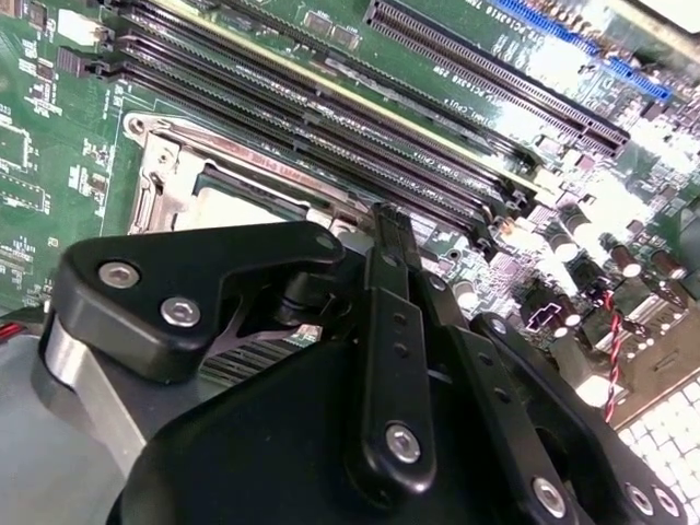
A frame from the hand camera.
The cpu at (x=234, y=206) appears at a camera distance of 15.8 cm.
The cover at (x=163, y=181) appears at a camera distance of 15.9 cm.
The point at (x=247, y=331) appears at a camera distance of 10.6 cm.
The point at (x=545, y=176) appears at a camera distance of 13.2 cm.
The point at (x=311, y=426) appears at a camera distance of 6.9 cm.
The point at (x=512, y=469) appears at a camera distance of 6.6 cm.
